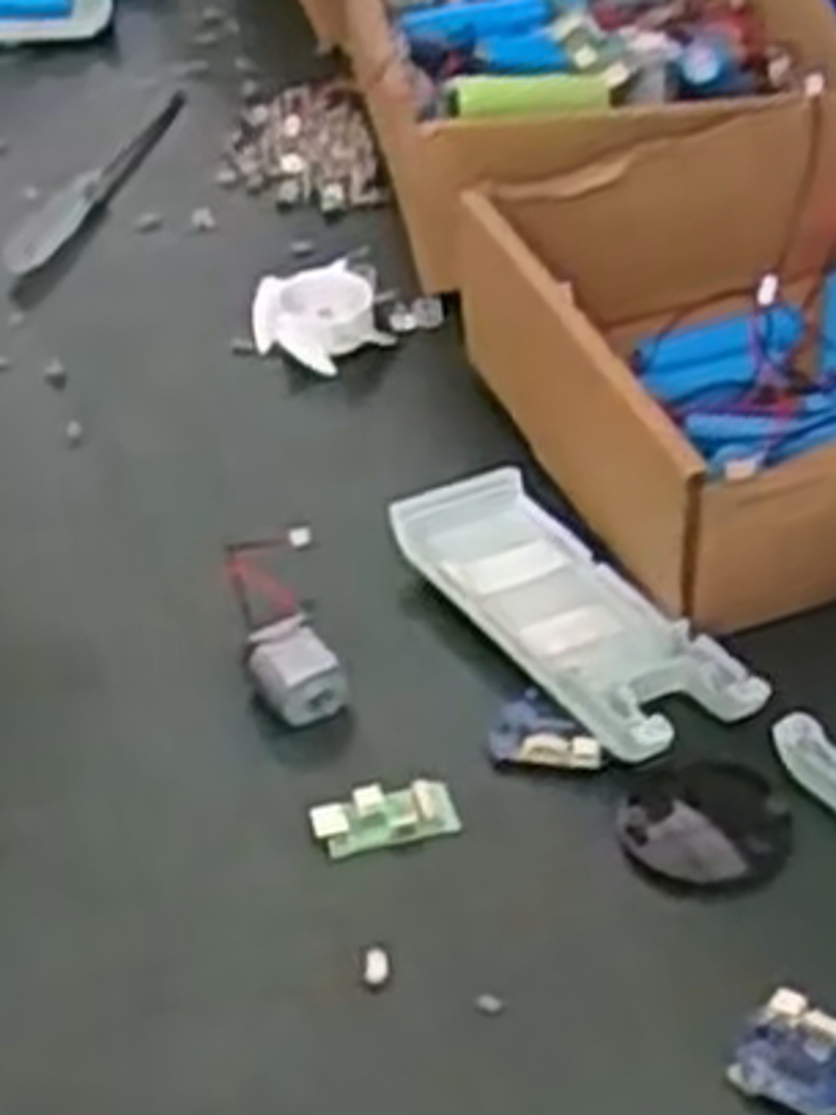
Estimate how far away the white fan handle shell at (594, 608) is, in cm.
49.1
